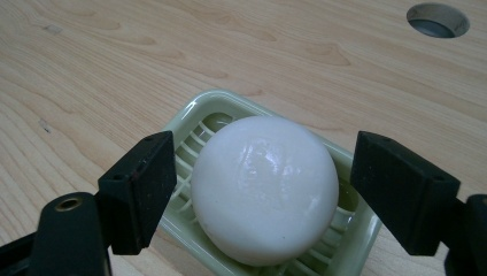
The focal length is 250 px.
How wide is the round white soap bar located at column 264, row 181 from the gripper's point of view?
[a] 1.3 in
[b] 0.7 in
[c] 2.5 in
[c]
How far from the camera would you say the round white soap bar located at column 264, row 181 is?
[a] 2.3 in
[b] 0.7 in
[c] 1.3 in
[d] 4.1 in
[d]
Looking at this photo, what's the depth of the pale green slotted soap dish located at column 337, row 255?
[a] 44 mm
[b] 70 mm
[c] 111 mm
[c]
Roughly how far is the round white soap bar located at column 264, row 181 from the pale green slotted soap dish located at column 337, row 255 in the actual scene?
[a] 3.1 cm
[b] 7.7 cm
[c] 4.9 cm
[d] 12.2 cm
[c]
